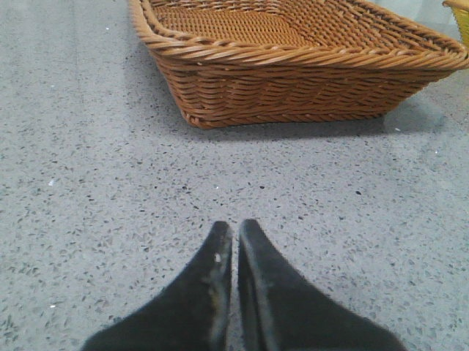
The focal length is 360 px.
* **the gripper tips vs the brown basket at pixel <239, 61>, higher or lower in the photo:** lower
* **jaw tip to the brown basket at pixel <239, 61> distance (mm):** 118
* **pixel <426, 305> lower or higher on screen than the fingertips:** lower
